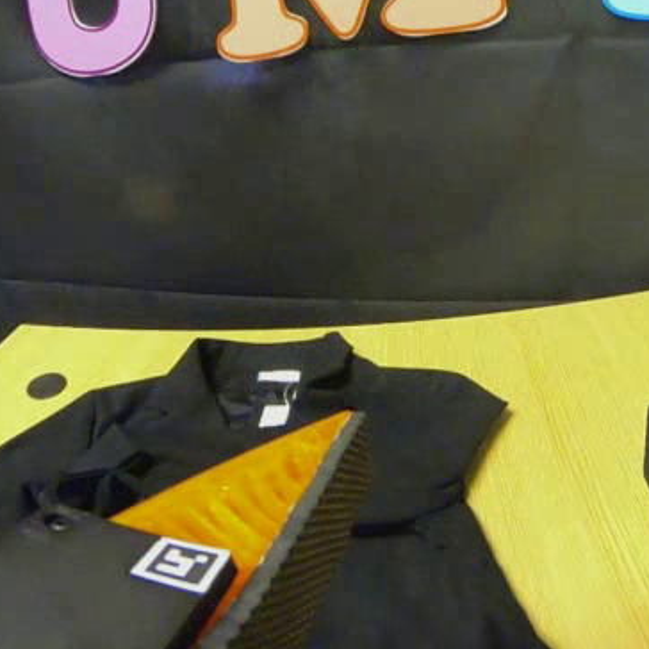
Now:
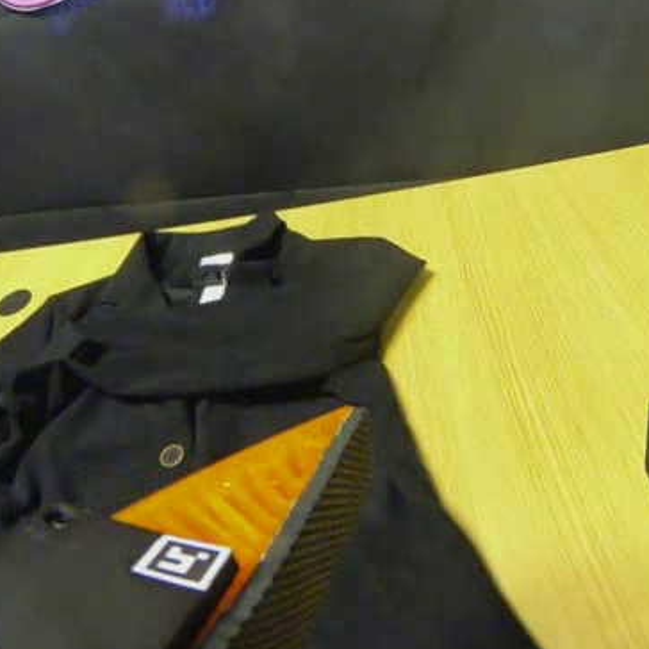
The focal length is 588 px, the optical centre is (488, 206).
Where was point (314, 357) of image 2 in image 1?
[400, 500]
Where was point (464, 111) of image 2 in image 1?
[536, 233]
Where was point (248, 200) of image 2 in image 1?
[307, 307]
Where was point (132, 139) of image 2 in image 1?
[183, 228]
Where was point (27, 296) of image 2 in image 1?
[63, 382]
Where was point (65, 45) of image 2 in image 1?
[116, 118]
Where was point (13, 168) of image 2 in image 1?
[50, 237]
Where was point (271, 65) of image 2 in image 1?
[340, 169]
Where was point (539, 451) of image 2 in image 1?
[636, 611]
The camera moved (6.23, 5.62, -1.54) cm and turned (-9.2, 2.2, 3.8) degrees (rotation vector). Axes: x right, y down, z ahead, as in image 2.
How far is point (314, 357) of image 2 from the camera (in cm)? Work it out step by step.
Match in image 1: (400, 500)
Lens distortion: too large to triangulate
Depth: about 39.3 cm
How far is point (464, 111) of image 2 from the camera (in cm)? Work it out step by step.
Match in image 1: (536, 233)
Lens distortion: too large to triangulate
Depth: about 75.4 cm
